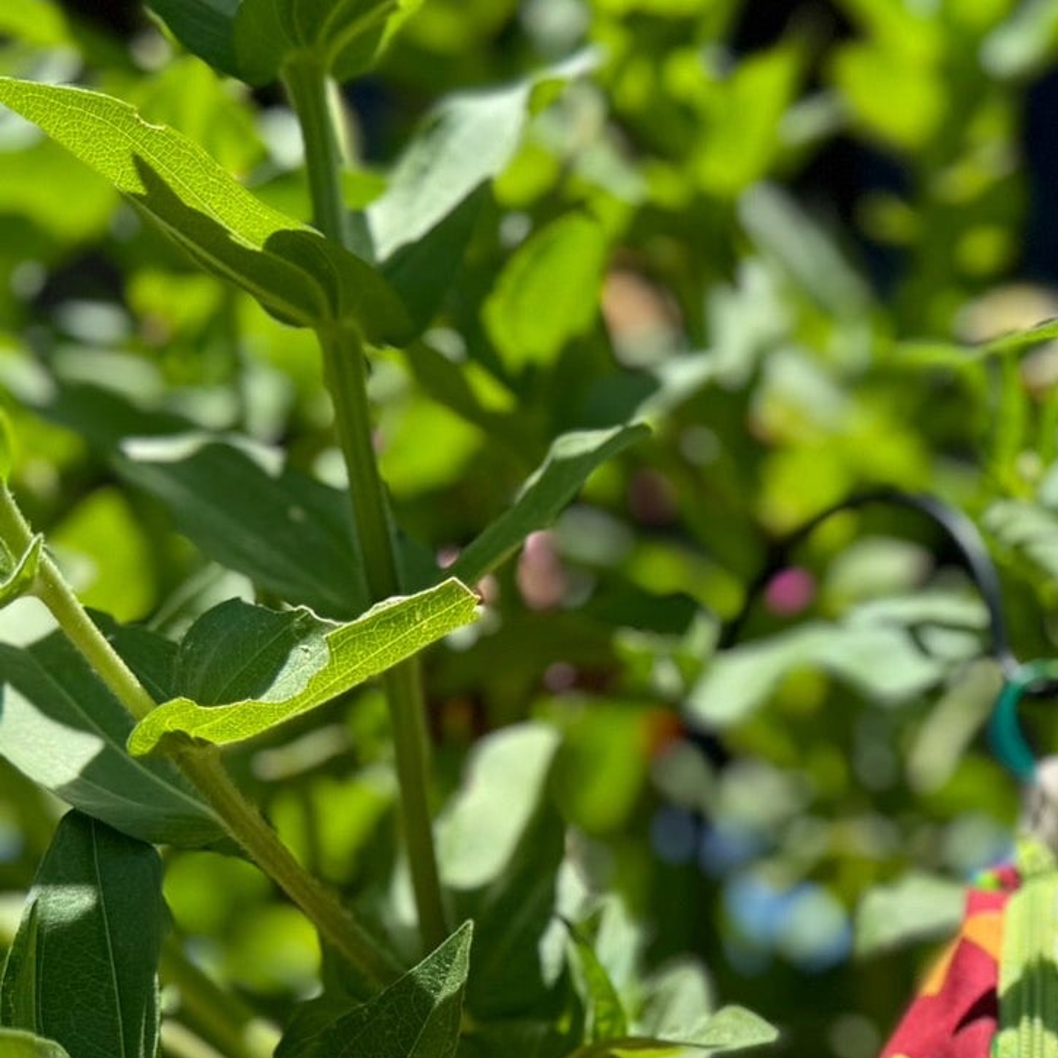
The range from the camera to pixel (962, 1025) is 615 mm.
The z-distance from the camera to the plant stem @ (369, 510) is 642 mm.
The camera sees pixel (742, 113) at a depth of 887 mm.
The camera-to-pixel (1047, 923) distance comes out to 624 mm.
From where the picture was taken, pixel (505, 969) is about 672 mm away.
